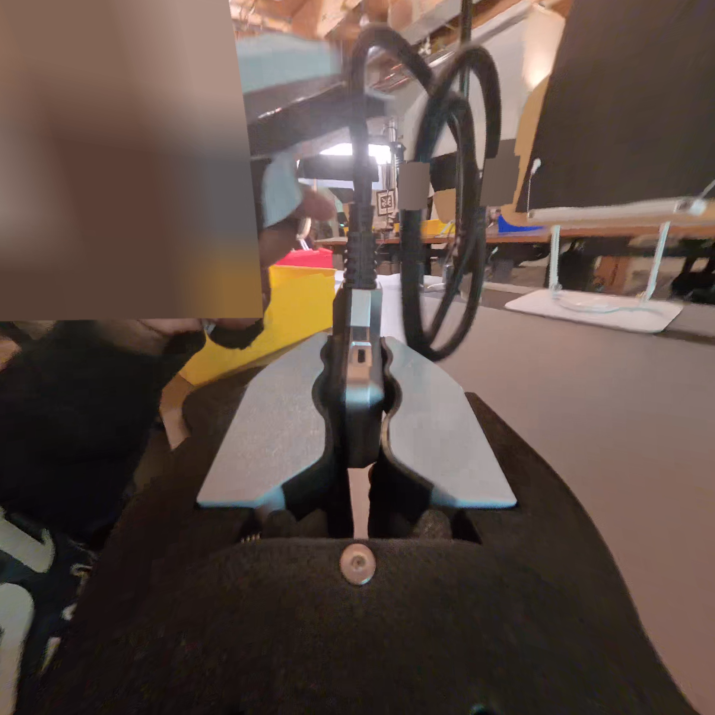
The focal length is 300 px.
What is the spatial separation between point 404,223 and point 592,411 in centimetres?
28.6

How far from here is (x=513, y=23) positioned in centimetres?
372.3

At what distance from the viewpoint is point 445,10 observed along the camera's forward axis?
2.890 m

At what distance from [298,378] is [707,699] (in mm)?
204

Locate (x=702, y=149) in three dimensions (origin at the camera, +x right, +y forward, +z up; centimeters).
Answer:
(42.2, 36.7, 25.4)

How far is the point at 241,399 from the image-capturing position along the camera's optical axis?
89mm

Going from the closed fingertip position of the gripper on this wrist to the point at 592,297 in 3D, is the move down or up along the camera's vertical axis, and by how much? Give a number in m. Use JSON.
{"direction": "up", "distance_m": 0.106}

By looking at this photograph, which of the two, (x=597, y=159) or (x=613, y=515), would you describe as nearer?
(x=613, y=515)

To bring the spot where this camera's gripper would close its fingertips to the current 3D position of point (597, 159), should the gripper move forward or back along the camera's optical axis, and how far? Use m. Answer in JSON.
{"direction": "forward", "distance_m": 0.305}

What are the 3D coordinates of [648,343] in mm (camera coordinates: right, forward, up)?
(379, 391, 18)

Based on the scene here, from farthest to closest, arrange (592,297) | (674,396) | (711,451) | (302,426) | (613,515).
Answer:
1. (592,297)
2. (674,396)
3. (711,451)
4. (613,515)
5. (302,426)

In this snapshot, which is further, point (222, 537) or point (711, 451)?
point (711, 451)

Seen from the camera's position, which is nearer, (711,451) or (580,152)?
(711,451)

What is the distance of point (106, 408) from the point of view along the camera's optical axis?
20.0cm

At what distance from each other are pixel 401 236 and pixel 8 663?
26.9cm

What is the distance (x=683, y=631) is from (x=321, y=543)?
19.9 centimetres

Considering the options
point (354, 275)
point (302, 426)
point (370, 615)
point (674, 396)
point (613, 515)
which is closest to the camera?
point (370, 615)

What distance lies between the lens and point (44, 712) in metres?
0.038

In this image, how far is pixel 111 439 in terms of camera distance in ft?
0.704

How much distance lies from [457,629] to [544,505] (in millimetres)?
33

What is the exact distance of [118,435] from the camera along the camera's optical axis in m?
0.215

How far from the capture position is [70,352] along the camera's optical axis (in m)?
0.180

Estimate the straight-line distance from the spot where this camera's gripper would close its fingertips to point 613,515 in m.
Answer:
0.199

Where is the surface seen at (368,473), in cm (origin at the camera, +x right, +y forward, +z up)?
(0.9, 23.9, -9.2)

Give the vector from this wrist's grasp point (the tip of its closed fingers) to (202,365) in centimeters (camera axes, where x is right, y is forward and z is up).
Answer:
(-21.0, 26.3, -2.0)

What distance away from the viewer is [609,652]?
0.135 feet

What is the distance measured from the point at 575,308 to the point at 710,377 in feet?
0.754
